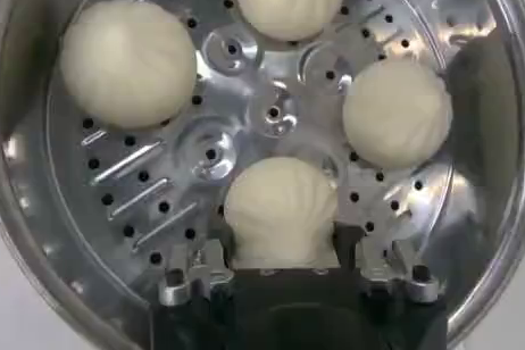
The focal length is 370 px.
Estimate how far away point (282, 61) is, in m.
0.26
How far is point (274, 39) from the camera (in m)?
0.26
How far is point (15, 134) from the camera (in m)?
0.18
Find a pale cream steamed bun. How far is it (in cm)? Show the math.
Pixel: (130, 53)
Opposite edges: (60, 63), (196, 63)
Size in pixels = 196 - 60 = 136 px
Actual size ≈ 7.2 cm
Distance from the camera = focal length * actual size / size in pixels = 370 * 7.2 / 136 = 19.6 cm
